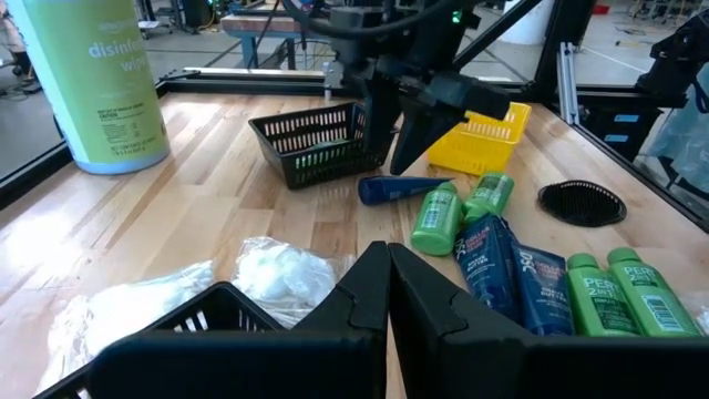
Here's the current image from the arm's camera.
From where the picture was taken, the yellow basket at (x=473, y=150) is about 429 mm away.
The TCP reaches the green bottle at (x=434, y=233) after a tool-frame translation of 57 mm to the right, 75 mm down and 187 mm forward.
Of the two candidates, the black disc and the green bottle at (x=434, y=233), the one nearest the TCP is the green bottle.
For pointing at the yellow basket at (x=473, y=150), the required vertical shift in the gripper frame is down.
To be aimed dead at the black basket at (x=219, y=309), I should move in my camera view down.
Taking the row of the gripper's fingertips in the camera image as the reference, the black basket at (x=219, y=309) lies below it.
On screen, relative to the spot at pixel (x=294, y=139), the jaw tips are lower.
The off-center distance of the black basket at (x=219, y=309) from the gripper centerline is 93 mm to the left.
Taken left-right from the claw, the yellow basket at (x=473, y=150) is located 128 mm to the right.
